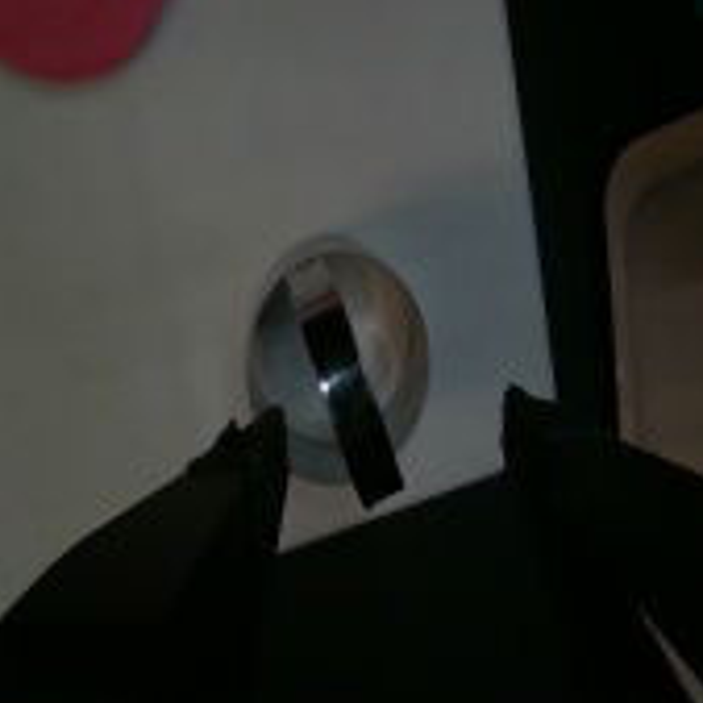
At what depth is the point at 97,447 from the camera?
228 millimetres

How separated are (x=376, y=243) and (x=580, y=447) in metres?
0.13

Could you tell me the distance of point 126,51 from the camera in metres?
0.21

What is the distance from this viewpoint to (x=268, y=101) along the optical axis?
0.22 meters

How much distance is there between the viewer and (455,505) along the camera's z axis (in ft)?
0.82

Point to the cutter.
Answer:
(339, 359)

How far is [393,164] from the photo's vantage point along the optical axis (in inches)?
8.95

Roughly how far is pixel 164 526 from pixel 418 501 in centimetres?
16.5

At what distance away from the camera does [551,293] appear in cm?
24.2

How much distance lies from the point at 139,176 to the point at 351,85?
0.246 ft

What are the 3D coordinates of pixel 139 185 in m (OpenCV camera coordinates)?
(-0.071, -0.042, 0.218)

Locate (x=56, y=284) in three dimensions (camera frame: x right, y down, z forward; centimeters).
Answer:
(-9.9, -1.7, 21.9)

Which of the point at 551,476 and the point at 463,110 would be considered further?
the point at 463,110

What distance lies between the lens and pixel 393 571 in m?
0.25

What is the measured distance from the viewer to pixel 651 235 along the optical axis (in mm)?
241

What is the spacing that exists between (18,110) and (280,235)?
89 mm

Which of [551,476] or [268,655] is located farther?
[268,655]
